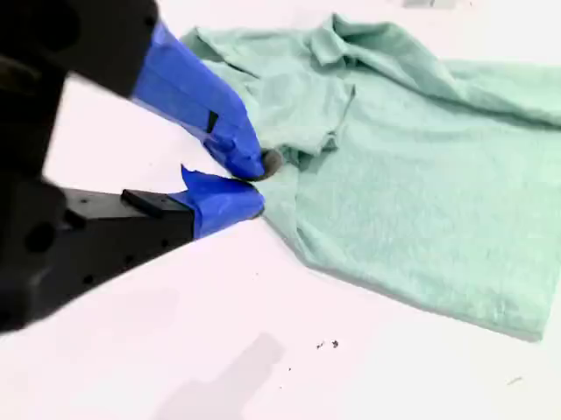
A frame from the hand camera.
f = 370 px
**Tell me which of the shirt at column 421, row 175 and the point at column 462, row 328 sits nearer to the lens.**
The point at column 462, row 328.

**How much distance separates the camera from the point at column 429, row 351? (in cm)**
16.0 centimeters.

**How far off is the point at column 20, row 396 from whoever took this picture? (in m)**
0.185 meters.

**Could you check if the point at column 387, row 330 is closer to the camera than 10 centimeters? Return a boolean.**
False

